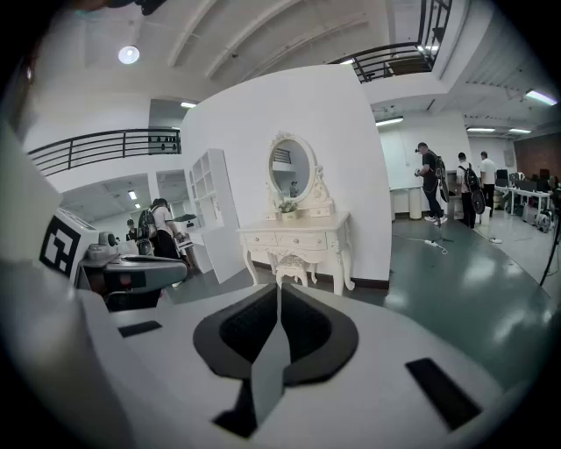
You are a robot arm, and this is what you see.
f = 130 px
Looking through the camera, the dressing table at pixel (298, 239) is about 34.5 inches away.
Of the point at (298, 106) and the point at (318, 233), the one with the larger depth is the point at (298, 106).
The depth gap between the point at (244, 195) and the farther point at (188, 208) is 58.0 inches.
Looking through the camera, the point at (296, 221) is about 41.3 inches away.
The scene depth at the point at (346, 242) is 39.7 inches.
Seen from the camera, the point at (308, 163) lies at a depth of 43.7 inches.
